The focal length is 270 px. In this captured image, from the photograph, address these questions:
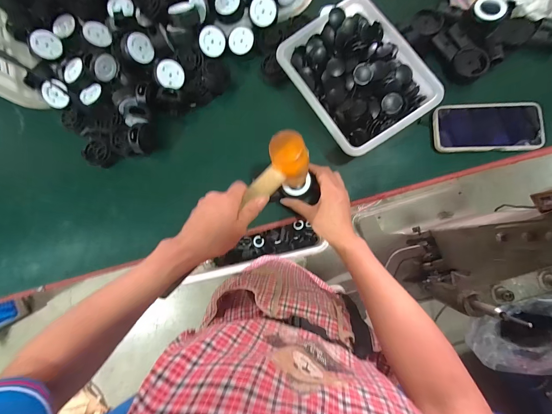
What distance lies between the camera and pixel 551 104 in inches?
17.27

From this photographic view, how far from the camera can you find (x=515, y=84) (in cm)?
45.1

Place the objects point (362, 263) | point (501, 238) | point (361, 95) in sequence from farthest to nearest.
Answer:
point (501, 238)
point (361, 95)
point (362, 263)

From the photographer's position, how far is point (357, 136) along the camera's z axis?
1.415 ft

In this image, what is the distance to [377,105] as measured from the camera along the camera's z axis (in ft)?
1.432

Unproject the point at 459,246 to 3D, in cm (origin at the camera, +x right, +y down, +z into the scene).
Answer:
(60.0, 13.0, 87.9)

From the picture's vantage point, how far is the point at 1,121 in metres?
0.562

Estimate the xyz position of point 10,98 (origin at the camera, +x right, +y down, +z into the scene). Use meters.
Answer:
(-0.525, -0.215, 0.530)

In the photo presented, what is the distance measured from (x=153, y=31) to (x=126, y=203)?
1.029 ft

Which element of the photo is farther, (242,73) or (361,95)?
(242,73)

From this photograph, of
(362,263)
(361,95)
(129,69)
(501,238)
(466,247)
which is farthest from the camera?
(466,247)

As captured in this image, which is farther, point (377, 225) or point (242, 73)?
point (377, 225)

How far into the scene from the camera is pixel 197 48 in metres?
0.507

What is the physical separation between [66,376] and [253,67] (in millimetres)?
534

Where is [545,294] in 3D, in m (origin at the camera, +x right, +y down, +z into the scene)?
(0.444, 0.144, 0.442)

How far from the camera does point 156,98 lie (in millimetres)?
490

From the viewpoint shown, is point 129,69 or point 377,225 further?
point 377,225

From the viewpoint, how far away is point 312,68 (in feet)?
1.485

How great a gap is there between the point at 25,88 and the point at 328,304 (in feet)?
2.302

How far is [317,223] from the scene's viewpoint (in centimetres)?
42.1

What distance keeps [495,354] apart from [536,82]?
1.542ft

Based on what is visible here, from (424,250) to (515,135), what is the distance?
2.378 feet

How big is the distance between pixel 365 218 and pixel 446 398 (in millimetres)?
992
